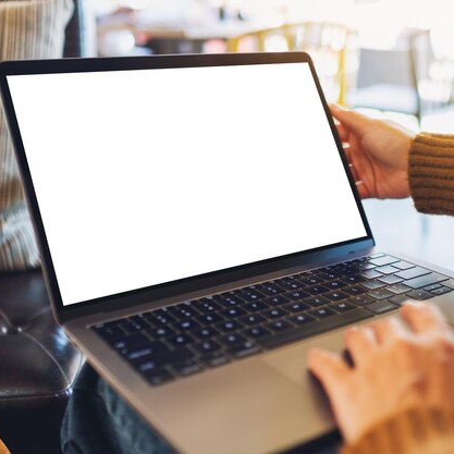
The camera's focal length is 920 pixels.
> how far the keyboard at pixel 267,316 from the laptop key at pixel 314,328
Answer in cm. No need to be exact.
~4cm
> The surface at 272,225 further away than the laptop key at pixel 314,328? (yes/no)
Yes.
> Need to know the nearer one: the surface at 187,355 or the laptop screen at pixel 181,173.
Should be the surface at 187,355.
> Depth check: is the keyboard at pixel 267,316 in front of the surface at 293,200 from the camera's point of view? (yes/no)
Yes.
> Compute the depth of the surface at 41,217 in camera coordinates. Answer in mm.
The surface at 41,217 sits about 685mm away.
